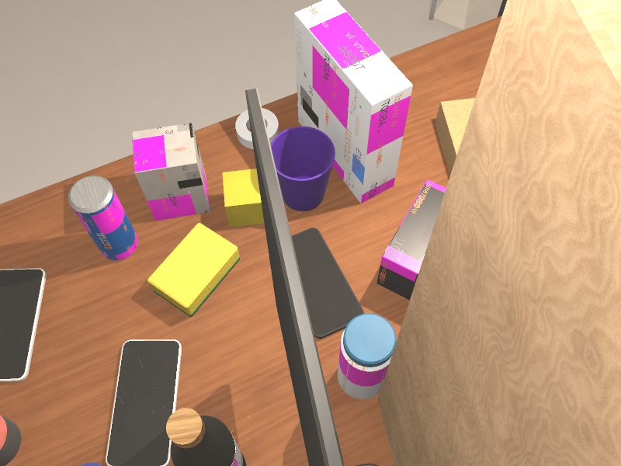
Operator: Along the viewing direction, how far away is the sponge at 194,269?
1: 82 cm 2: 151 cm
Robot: 1: 82 cm
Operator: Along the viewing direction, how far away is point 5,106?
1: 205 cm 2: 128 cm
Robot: 1: 205 cm
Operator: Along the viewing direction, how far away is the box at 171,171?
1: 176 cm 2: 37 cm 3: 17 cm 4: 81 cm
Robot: 4: 81 cm
